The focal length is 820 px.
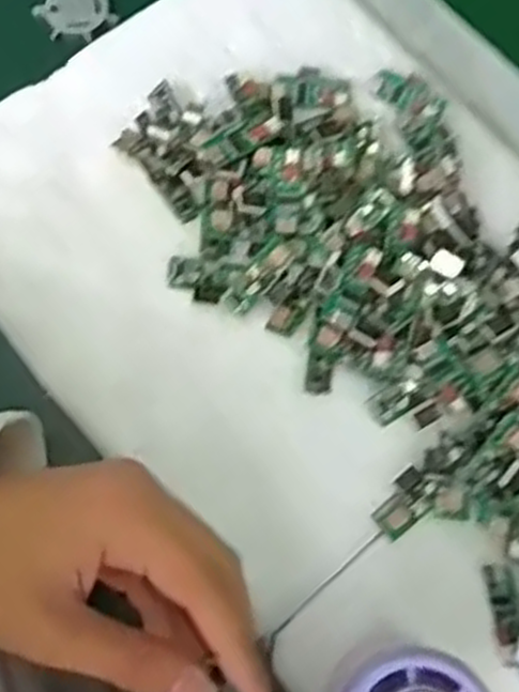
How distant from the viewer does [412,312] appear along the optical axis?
0.356 m

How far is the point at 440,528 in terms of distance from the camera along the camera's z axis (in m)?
0.351

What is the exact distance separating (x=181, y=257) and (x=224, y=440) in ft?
0.282

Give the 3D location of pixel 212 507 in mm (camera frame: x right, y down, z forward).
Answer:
(-20, 68, 353)

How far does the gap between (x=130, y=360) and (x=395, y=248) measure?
13.1 cm

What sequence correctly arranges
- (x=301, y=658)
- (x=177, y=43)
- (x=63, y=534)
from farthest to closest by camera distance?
1. (x=177, y=43)
2. (x=301, y=658)
3. (x=63, y=534)

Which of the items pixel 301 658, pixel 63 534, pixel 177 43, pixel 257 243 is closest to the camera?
pixel 63 534

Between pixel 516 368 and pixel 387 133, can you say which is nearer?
pixel 516 368

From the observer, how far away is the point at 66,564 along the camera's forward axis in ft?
0.965

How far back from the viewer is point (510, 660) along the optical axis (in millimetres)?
342

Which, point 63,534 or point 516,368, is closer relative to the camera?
point 63,534

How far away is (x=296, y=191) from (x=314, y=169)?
1.3 cm

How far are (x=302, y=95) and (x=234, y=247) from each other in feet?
0.290

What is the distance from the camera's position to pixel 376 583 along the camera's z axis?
1.151 feet

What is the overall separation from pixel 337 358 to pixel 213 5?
0.207 meters

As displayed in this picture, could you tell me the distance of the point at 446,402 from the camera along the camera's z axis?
35.9 cm

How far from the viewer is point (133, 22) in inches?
16.49

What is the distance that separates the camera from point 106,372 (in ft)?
1.186

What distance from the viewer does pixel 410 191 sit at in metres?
0.384

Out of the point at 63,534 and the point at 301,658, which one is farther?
the point at 301,658

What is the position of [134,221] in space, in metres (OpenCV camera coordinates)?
(-0.059, -0.059, 0.381)

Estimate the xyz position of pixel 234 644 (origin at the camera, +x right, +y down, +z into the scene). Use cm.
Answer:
(-0.9, 10.6, 30.1)

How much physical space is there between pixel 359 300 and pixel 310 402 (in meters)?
0.050
